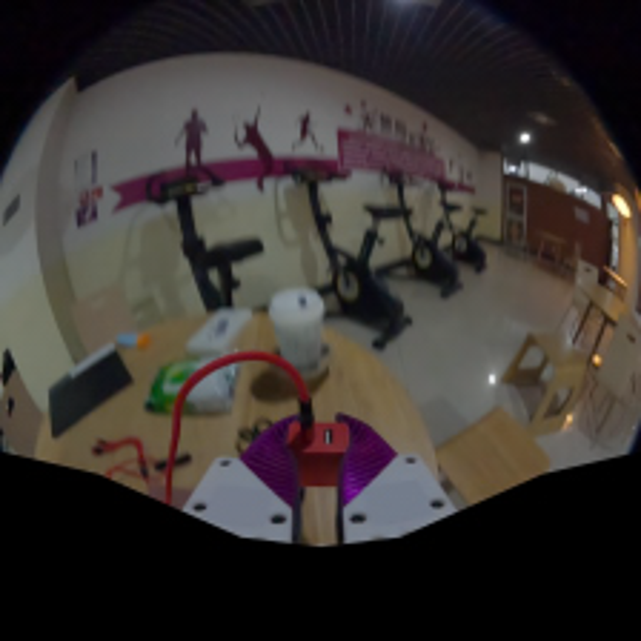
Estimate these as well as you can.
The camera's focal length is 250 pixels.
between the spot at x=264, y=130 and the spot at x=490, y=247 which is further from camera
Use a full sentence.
Between the spot at x=264, y=130 and the spot at x=490, y=247, the object deeper in the scene is the spot at x=490, y=247.
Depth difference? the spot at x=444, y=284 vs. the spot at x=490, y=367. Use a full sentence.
The range offset of the spot at x=444, y=284 beyond the spot at x=490, y=367 is 1.26 m.
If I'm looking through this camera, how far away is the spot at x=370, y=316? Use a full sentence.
The image puts the spot at x=370, y=316 at a depth of 2.28 m.
